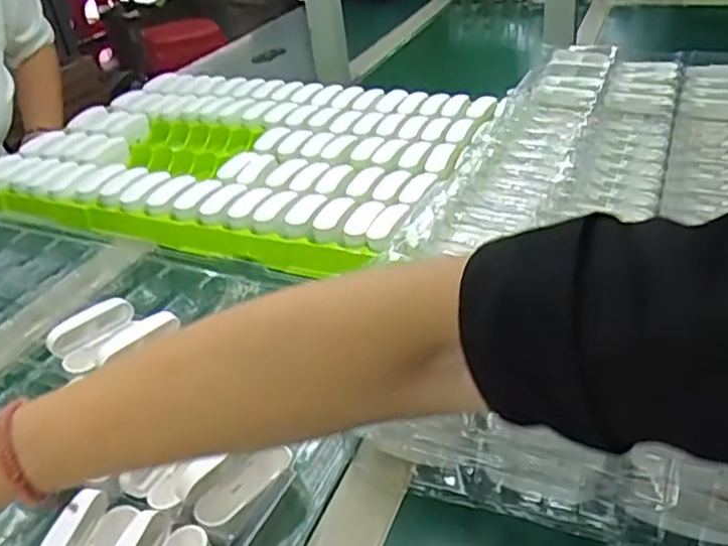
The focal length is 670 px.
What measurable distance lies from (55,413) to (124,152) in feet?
2.007

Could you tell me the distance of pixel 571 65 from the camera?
2.444ft

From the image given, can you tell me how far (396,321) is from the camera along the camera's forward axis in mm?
255

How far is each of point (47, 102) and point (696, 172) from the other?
906 mm

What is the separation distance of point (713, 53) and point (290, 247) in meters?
0.511

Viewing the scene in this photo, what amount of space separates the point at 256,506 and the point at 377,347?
182mm

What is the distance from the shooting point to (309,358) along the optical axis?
10.51 inches

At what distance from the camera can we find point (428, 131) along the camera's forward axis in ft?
2.563

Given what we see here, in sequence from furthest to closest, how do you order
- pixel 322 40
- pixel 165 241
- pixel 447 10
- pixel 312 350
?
pixel 447 10 → pixel 322 40 → pixel 165 241 → pixel 312 350

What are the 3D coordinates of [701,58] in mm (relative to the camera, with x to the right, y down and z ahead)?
(369, -234, 708)

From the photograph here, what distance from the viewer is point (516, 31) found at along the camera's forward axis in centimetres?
148.3

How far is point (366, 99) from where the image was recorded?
2.966 ft

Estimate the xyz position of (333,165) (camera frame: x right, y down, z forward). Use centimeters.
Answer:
(-3.3, -11.8, 73.9)

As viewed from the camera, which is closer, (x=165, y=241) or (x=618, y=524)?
(x=618, y=524)

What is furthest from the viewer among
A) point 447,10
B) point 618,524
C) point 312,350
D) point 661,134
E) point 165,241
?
point 447,10

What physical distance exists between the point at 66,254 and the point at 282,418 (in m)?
0.476

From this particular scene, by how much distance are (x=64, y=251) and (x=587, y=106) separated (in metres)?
0.530

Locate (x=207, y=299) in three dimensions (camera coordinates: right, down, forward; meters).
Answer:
(-0.132, 0.023, 0.580)

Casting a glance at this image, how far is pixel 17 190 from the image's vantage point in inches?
29.70

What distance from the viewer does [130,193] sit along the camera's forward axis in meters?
0.706

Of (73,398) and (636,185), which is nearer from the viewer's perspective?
(73,398)

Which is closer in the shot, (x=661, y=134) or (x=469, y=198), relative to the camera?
(x=469, y=198)

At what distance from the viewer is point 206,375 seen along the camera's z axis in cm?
27.5
